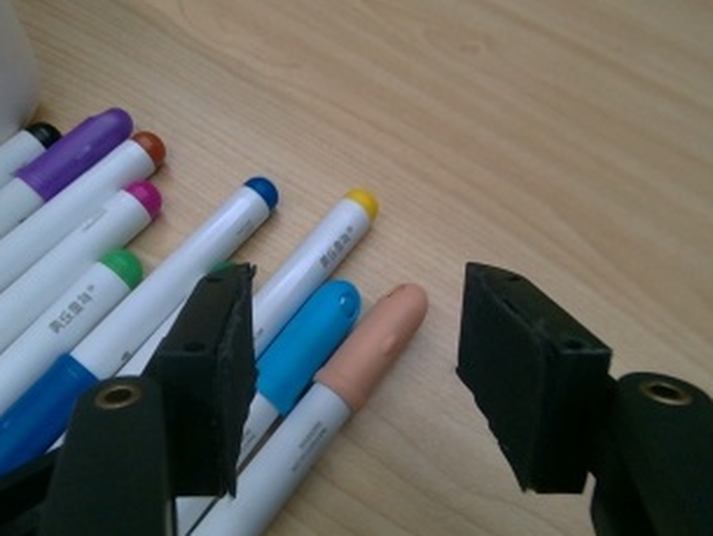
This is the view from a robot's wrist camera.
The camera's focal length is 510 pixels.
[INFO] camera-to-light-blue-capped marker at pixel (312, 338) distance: 6.2 inches
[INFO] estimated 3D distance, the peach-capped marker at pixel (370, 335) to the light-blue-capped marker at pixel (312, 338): 0.7 inches
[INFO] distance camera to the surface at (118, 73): 8.6 inches
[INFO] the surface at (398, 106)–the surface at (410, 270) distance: 3.2 inches
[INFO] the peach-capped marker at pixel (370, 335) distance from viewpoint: 6.4 inches
